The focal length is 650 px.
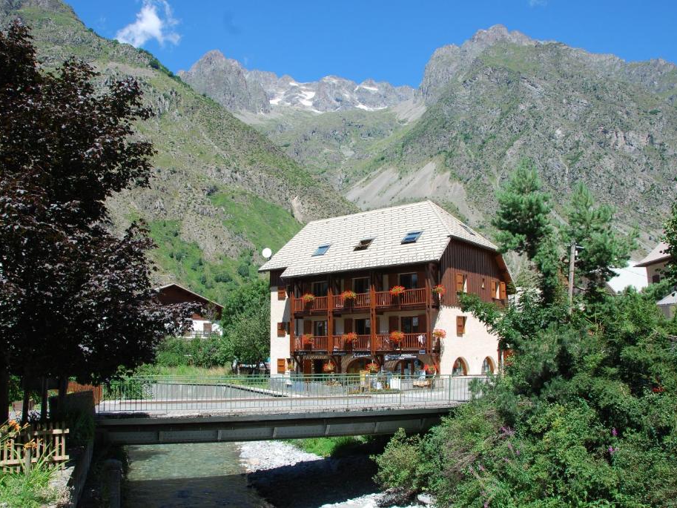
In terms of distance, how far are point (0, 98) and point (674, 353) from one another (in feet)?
65.5

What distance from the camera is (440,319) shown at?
39093mm

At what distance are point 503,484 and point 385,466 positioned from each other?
6018mm

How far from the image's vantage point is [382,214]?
1830 inches

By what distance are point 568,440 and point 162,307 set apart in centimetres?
1247

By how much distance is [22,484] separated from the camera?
469 inches

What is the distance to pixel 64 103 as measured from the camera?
15237mm

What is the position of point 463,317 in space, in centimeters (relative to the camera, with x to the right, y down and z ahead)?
(789, 402, 4099)

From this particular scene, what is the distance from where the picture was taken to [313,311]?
44228 mm

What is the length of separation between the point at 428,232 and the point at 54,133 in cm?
2923

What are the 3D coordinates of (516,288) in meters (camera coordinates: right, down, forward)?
(9.73, 1.91, 35.57)

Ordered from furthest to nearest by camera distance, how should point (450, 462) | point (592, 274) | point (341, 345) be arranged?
point (341, 345) > point (592, 274) > point (450, 462)

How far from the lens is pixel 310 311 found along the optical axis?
146 feet

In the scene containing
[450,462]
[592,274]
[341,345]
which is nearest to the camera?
[450,462]

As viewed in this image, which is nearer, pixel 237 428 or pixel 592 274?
pixel 237 428

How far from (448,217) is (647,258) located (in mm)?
24751

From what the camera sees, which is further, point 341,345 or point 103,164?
point 341,345

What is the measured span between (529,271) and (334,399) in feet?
40.3

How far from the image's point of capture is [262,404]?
2323 centimetres

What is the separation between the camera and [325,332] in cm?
4516

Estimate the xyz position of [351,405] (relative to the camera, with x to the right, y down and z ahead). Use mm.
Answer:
(494, 5578, 24029)

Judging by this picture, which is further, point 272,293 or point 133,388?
point 272,293

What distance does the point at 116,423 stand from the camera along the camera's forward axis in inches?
813
